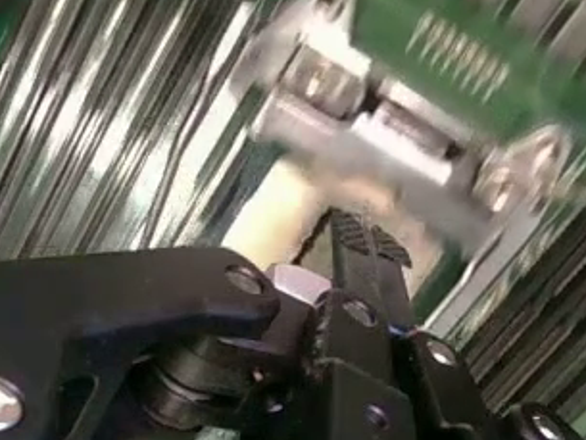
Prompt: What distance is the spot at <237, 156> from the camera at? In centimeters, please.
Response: 16.3

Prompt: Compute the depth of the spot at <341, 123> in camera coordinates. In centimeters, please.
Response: 15.8

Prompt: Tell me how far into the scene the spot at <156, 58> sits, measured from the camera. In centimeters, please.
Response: 15.7

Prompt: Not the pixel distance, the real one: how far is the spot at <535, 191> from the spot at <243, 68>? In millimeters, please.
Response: 68

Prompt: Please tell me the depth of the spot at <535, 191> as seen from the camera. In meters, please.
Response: 0.168

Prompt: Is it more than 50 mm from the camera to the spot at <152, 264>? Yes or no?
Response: Yes

